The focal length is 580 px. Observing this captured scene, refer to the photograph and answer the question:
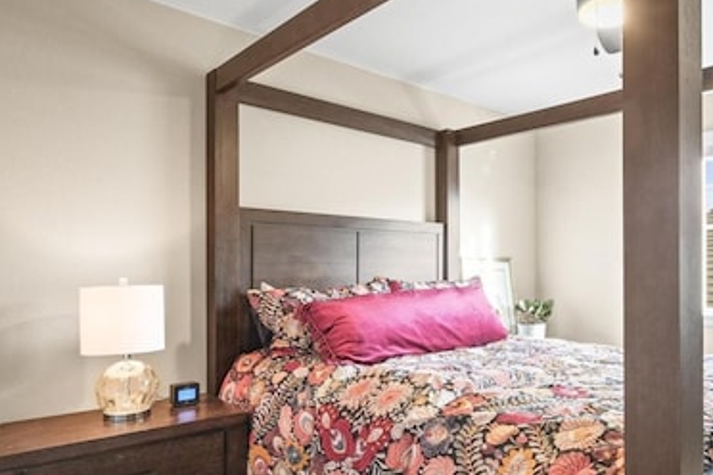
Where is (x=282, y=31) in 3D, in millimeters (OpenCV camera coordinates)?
(-269, -805, 2430)

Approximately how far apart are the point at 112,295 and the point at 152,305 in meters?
0.14

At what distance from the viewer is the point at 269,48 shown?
2536 mm

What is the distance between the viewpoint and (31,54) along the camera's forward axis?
107 inches

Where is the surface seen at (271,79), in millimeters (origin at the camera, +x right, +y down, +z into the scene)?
(-442, -867, 3412)

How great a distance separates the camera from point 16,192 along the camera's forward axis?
264 cm

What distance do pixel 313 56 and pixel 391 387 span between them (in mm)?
2245

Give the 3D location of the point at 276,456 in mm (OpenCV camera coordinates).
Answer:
(-299, 865, 2323)

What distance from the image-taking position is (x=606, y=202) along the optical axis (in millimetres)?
4238

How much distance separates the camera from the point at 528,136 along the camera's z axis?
4.78m

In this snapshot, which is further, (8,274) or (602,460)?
(8,274)

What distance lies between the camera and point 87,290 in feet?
7.79

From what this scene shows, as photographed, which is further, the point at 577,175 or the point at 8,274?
the point at 577,175

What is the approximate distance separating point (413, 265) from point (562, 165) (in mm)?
1734

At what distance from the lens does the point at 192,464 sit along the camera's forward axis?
7.78ft

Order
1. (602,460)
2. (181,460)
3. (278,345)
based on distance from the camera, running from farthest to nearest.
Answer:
(278,345)
(181,460)
(602,460)

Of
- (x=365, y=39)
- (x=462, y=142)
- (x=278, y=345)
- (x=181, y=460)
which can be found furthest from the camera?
(x=462, y=142)

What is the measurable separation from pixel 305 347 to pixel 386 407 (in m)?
0.87

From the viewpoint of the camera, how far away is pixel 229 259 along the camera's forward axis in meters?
3.00

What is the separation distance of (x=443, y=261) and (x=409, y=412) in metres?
2.20

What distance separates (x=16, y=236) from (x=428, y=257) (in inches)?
86.9

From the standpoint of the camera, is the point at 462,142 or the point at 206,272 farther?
the point at 462,142

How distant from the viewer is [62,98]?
9.11 ft
